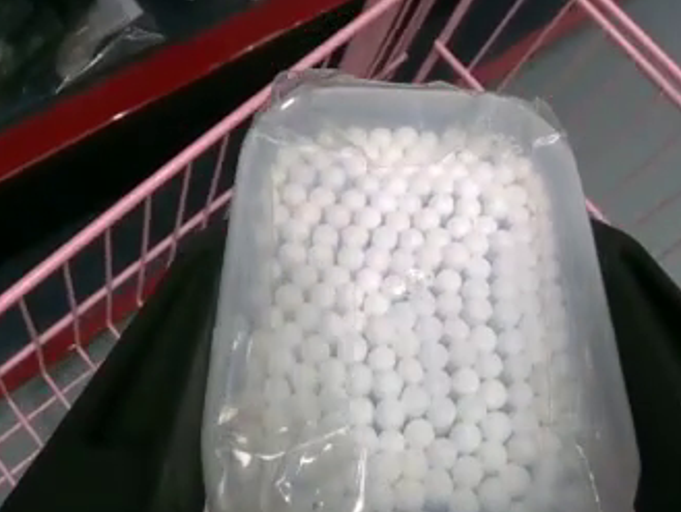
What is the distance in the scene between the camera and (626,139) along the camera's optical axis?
1.37m

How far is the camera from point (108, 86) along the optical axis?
24.66 inches

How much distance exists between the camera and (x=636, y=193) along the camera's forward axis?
52.40 inches

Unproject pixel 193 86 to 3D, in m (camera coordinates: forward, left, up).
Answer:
(0.681, 0.145, 0.167)

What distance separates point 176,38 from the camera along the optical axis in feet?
2.12

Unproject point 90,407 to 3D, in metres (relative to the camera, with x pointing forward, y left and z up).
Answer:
(0.085, 0.031, -0.019)

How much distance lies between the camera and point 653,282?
0.344ft

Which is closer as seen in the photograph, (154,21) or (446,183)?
(446,183)

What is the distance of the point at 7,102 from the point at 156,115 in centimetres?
14.3

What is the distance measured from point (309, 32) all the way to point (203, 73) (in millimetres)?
139

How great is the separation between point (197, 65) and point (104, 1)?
0.10 m

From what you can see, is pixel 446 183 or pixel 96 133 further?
pixel 96 133

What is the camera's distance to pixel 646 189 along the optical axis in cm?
134.0

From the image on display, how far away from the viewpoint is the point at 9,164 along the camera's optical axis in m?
0.61

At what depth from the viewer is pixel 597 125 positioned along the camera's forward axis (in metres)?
1.37

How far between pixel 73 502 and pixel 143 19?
633mm
